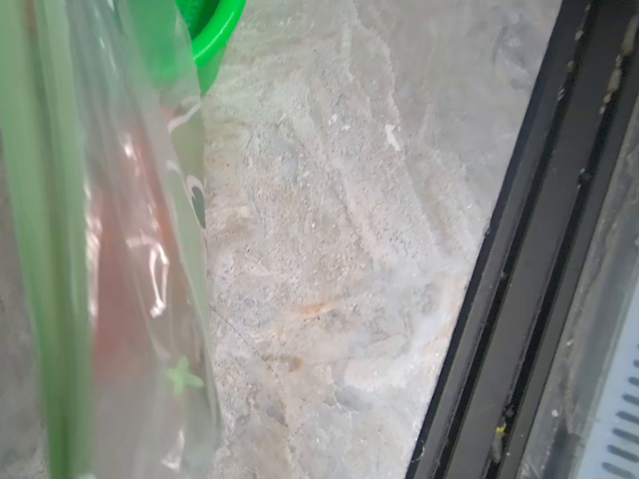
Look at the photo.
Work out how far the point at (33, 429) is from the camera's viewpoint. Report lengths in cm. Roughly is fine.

31

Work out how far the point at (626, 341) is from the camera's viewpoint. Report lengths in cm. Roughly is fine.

35

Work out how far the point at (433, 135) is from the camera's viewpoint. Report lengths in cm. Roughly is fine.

38

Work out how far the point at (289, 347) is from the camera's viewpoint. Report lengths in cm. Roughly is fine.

34

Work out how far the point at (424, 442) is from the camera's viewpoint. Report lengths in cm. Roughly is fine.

33

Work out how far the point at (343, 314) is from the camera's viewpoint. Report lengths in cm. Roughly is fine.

35

